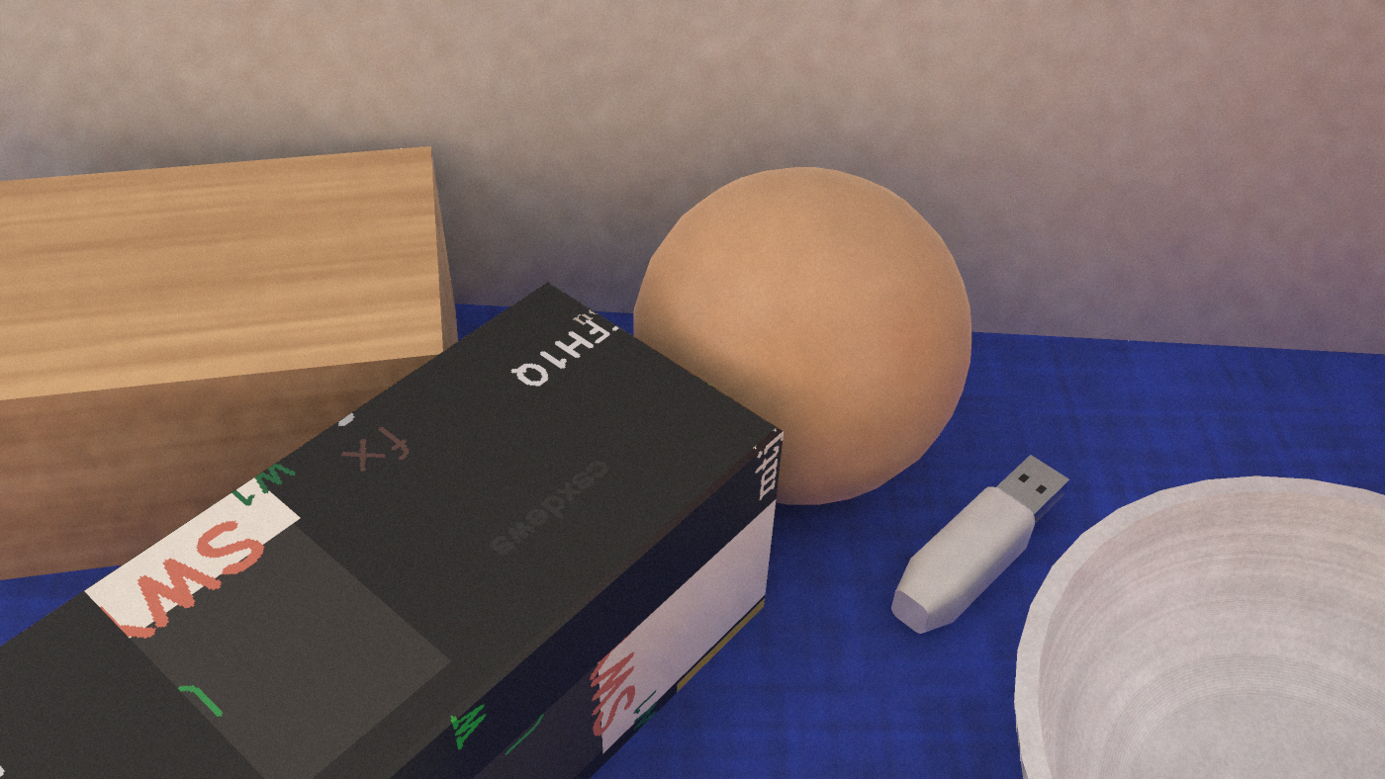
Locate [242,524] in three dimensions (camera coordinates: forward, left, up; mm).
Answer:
(160, 58, -17)

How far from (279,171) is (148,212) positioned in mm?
23

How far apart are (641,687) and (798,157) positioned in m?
0.101

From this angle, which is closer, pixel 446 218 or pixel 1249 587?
pixel 1249 587

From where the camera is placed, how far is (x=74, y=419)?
0.605 feet

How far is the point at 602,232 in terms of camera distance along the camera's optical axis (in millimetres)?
241

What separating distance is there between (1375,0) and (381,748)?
0.187m

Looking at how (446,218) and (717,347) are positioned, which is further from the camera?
(446,218)

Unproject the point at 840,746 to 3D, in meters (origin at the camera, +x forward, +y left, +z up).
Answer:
(0.189, -0.022, -0.054)

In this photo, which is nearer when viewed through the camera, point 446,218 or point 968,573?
point 968,573

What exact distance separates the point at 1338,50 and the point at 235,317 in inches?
7.23

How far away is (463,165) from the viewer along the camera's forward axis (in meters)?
0.232

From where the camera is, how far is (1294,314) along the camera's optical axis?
0.810ft

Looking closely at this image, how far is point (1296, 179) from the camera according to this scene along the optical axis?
0.735 ft

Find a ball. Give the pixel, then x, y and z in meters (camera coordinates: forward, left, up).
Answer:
[816, 321], at (0.182, -0.018, 0.010)

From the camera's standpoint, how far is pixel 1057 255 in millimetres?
239

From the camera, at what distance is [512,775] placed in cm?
16.2

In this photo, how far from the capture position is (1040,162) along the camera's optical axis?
22.5 centimetres
